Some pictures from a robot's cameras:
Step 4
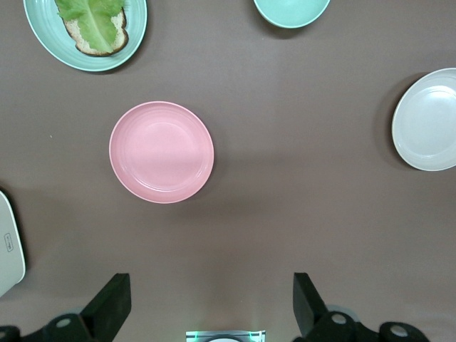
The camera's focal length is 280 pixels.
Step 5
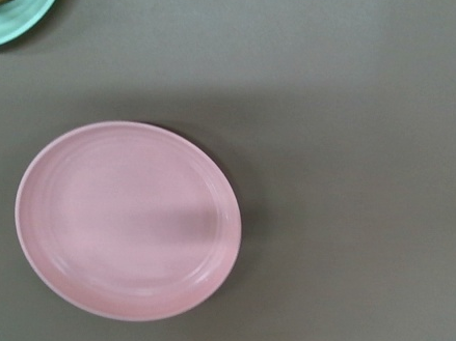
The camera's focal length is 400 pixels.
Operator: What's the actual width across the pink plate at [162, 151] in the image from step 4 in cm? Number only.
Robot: 19.9
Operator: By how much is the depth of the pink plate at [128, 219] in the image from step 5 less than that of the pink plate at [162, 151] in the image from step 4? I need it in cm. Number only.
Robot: 16.5
